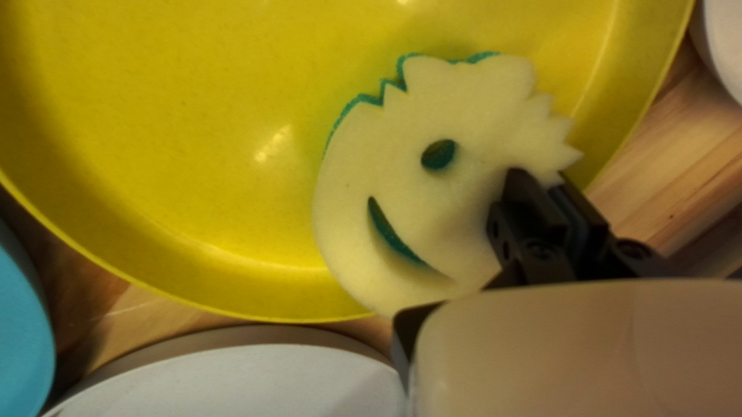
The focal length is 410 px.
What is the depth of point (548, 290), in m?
0.078
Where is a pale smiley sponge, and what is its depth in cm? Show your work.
Location: (429, 141)
Opposite edges: (349, 292), (516, 56)
Size in pixels = sqrt((516 - 349)**2 + (292 - 56)**2) = 289 px
True size ~ 10.4 cm
Distance = focal length * true size / size in pixels = 410 * 10.4 / 289 = 14.8 cm
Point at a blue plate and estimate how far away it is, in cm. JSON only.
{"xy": [27, 339], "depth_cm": 19.2}
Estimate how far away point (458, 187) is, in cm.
14.8
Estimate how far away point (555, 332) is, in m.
0.070
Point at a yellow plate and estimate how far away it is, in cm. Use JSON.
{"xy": [174, 97], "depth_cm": 14.9}
